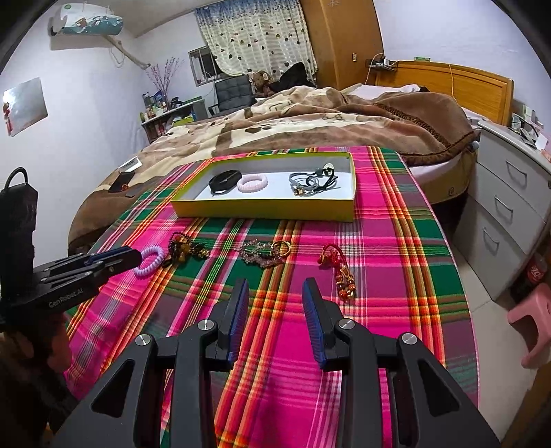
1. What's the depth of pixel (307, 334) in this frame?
Somewhere near 157 mm.
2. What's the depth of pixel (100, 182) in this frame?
Somewhere near 1440 mm.
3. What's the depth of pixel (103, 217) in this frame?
Somewhere near 575 mm.
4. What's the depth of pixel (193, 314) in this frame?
Somewhere near 189 mm.
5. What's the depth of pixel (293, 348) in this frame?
Somewhere near 149 mm.
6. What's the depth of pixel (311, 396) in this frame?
Somewhere near 116 mm.
